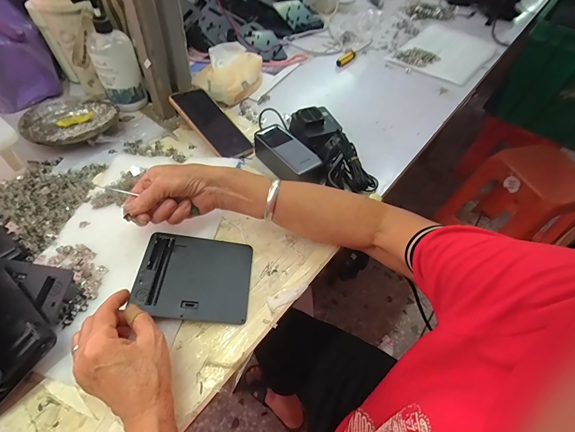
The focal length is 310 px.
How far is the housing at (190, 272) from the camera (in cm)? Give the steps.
Edge pixels: (135, 276), (249, 290)
Physical span across the line of sight ≈ 14.4 cm
Span in the image = √((249 − 135)² + (290 − 276)²) = 115 px
Distance from the camera = focal length × physical span / span in the image = 310 × 14.4 / 115 = 38.8 cm
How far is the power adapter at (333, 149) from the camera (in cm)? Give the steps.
Edge pixels: (301, 108), (360, 193)
Physical span across the line of sight ≈ 18.0 cm
Span in the image = √((360 − 301)² + (193 − 108)²) = 103 px
Distance from the camera = focal length × physical span / span in the image = 310 × 18.0 / 103 = 54.2 cm
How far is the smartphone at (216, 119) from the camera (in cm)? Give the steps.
Edge pixels: (182, 92), (242, 157)
Physical span across the line of sight ≈ 15.9 cm
Span in the image = √((242 − 182)² + (157 − 92)²) = 88 px
Distance from the camera = focal length × physical span / span in the image = 310 × 15.9 / 88 = 56.0 cm
